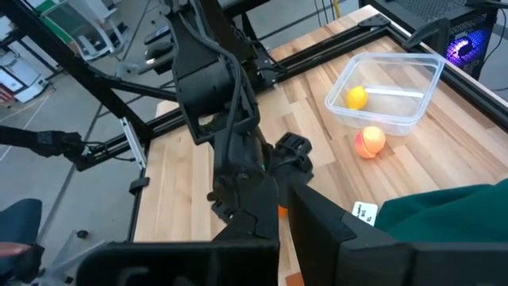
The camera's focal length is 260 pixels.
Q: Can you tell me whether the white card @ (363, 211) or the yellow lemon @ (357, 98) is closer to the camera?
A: white card
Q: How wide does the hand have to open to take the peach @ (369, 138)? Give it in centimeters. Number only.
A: 5.7
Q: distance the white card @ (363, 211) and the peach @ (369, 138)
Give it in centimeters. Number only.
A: 12.5
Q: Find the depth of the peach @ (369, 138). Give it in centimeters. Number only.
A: 44.5
